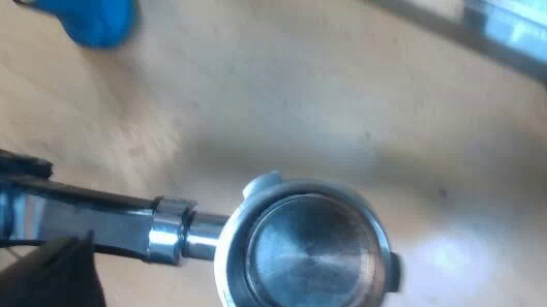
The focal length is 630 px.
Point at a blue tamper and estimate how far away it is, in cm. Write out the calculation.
Location: (88, 2)
Edges: (13, 0), (138, 11)
Apparent size = sqrt((138 - 13)^2 + (11 - 0)^2) = 125 px
Actual size: about 7.6 cm
Depth = focal length * actual size / apparent size = 630 * 7.6 / 125 = 38.3 cm
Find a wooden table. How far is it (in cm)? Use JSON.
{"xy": [310, 85], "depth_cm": 36.1}
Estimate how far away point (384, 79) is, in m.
0.349
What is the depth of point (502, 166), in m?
0.333
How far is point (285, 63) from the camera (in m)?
0.365
